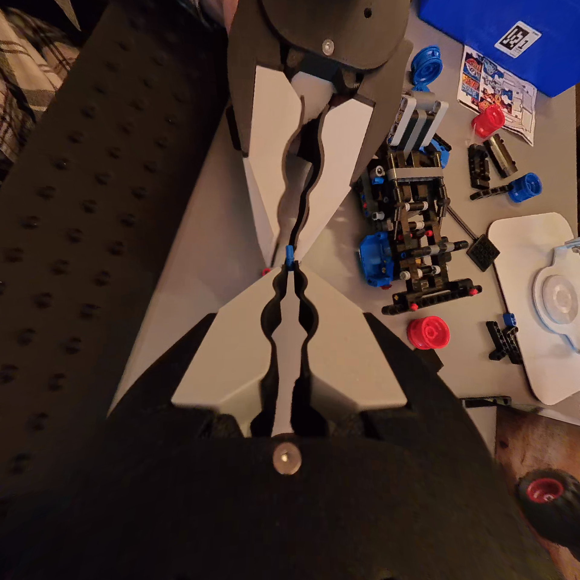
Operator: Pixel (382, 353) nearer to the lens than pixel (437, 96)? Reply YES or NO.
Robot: YES
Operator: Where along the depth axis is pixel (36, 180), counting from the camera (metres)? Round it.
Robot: 0.15 meters
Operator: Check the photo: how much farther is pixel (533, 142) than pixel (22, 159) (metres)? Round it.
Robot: 0.20 meters
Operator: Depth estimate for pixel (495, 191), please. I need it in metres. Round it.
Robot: 0.30 meters
